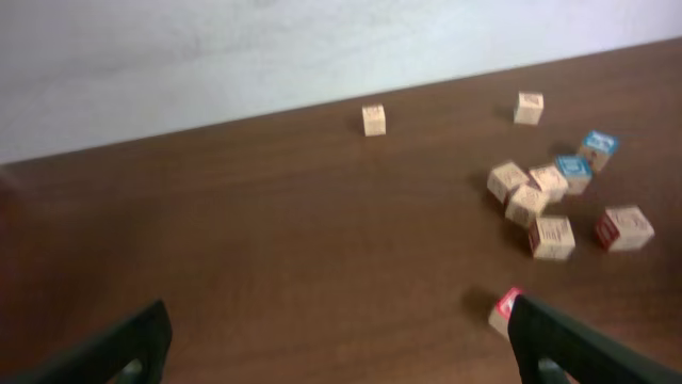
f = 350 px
Operator: Point column 198, row 262 vs point column 304, row 349: is the first one nearer the camera? (Y/N)
Robot: N
Operator: Find the depth of point column 383, row 146. I need it in cm.
Robot: Along the camera's viewing axis, point column 383, row 146 is 48.5cm out.
Operator: At what distance from the camera does point column 294, row 62 appear, in cm?
Robot: Relative to the camera, point column 294, row 62 sits at a depth of 52.9cm.
Operator: Estimate the distance between the camera and point column 392, row 172. I need it in cm.
Robot: The scene depth at point column 392, row 172 is 45.0cm.
Operator: How far is point column 598, row 245 from me, looking through this camera, in cm?
Robot: The picture puts point column 598, row 245 at a depth of 34.7cm.
